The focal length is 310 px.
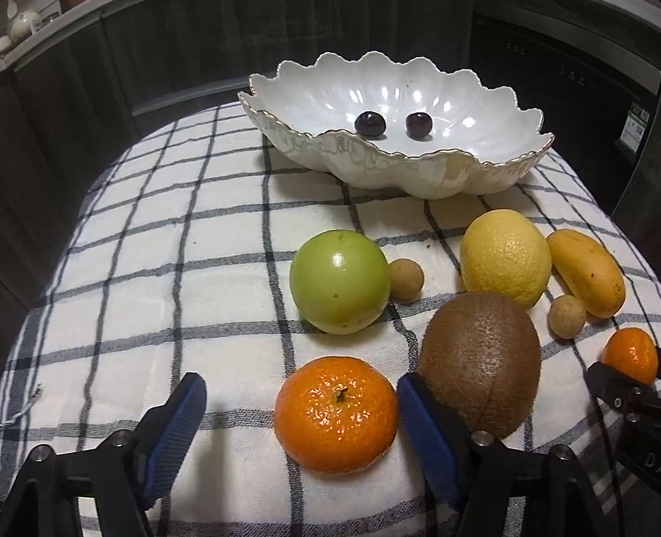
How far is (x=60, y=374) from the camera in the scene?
12.8 cm

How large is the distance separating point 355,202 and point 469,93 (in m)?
0.24

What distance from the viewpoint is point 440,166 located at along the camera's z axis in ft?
0.54

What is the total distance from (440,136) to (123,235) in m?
0.32

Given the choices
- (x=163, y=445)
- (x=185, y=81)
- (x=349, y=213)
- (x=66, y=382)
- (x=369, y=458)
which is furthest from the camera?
(x=185, y=81)

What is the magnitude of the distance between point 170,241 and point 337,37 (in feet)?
2.53

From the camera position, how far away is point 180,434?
77 mm

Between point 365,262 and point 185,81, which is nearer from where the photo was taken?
point 365,262

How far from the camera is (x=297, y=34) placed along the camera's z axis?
64.1 centimetres

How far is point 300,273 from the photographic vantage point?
0.446ft

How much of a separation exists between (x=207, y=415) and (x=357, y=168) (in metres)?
0.16

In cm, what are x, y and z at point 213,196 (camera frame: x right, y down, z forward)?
(-9.6, -6.1, 24.0)

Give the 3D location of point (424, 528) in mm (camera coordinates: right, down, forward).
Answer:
(43, 104, 89)

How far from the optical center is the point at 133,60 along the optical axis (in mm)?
566

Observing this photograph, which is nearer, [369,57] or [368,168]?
[368,168]

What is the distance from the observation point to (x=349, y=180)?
202 mm

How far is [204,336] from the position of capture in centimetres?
15.3

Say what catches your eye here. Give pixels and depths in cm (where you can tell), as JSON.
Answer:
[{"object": "white scalloped bowl", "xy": [496, 156]}, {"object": "kiwi", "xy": [481, 359], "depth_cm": 9.6}, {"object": "cloth", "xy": [184, 236], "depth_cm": 20.7}, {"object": "lemon", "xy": [505, 256], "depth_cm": 13.4}, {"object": "green apple", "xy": [339, 281], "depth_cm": 12.9}]
